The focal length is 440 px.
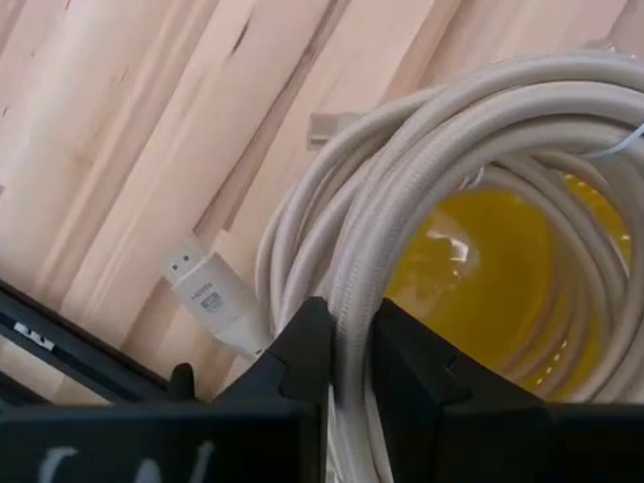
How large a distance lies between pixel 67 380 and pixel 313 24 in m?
0.266

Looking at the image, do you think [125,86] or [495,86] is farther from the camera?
[125,86]

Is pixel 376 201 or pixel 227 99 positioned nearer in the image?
pixel 376 201

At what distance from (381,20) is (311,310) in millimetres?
216

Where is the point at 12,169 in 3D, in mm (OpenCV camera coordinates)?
(-199, -46, 273)

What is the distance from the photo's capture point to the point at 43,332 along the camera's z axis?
0.262m

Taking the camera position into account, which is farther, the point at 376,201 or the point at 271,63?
the point at 271,63

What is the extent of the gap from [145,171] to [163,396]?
13.9cm

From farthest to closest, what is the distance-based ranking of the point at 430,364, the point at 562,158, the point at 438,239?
the point at 438,239 → the point at 562,158 → the point at 430,364

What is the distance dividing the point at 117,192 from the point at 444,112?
9.04 inches

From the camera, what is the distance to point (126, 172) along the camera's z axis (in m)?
0.268

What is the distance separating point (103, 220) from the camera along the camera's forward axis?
270 millimetres

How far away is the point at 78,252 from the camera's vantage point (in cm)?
27.2

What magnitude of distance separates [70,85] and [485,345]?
11.65 inches

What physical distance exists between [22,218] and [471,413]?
0.308 metres

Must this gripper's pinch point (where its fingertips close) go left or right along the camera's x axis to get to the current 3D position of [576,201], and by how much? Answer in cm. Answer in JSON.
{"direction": "right", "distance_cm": 6.6}

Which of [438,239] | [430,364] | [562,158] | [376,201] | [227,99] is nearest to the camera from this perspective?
[430,364]

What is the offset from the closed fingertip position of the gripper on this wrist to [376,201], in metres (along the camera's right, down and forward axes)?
(0.005, -0.029, -0.009)

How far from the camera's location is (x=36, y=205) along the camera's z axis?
273 mm

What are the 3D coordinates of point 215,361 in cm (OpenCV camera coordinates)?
(-6.7, 7.5, 26.9)

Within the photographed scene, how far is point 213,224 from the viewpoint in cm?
26.5

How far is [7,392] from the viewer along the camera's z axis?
264 mm

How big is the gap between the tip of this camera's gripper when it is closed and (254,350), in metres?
0.049

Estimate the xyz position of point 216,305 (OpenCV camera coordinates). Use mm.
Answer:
(-35, 21, 144)

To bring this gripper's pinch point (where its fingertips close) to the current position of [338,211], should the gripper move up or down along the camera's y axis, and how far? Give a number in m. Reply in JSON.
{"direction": "up", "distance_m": 0.028}

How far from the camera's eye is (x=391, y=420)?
0.281 ft

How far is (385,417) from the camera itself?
8.9cm
